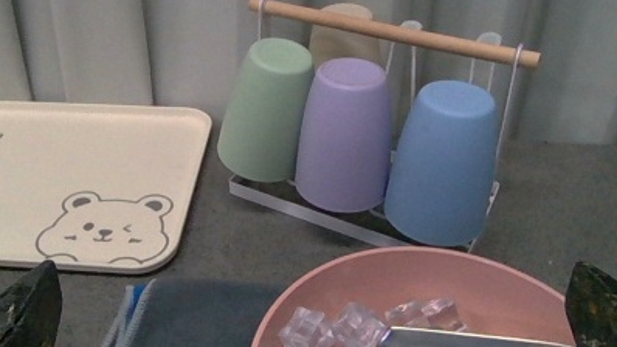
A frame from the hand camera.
Q: Relative to where the hand is now, is the pink bowl at x=499, y=301 left or right?
A: right
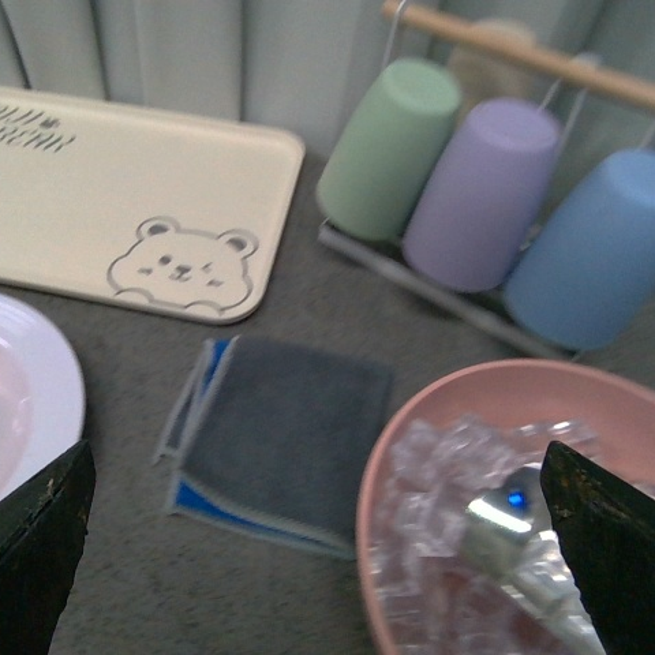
Q: Relative to where the hand is now, is the pink bowl at x=650, y=435 left or right?
A: right
